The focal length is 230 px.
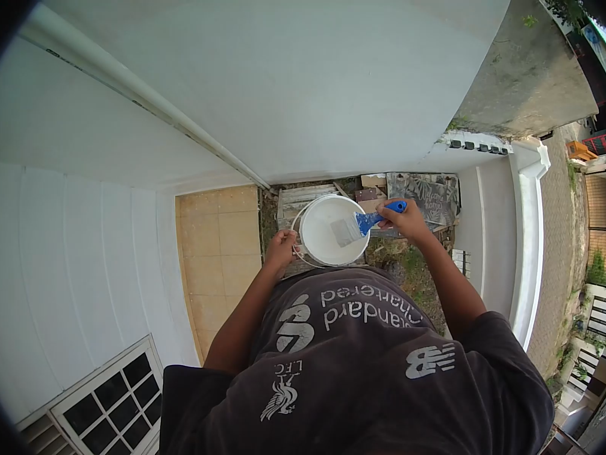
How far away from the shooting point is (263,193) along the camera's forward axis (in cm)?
217.0

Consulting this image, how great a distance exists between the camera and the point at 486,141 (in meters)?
1.10

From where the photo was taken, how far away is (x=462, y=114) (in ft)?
3.04

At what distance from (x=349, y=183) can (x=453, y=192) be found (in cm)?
106.7

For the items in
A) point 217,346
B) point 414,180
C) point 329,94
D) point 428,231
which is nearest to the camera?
point 217,346

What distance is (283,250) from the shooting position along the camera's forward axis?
20.82 inches

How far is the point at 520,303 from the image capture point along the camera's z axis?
106.2 cm

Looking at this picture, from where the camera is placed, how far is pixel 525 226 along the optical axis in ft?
3.49

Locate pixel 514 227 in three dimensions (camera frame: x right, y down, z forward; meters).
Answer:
(1.528, -0.012, 1.168)

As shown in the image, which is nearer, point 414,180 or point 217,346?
point 217,346

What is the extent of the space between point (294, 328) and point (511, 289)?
1.84 metres

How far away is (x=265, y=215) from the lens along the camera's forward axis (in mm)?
2174

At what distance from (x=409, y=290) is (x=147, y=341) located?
2.42 m

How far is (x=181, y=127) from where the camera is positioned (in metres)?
0.65

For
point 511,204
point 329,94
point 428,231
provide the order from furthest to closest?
point 511,204 → point 329,94 → point 428,231

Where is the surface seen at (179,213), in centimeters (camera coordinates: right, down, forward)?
(-124.4, -14.3, 211.1)

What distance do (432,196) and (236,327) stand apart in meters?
2.08

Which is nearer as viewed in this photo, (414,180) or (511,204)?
(511,204)

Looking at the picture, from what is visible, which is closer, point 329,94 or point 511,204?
point 329,94

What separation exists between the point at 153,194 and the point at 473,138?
8.104 feet

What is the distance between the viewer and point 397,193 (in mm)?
1984

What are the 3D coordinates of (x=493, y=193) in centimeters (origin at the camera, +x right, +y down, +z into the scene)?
(158.1, -29.4, 144.6)

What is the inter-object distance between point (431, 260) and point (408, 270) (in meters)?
1.81
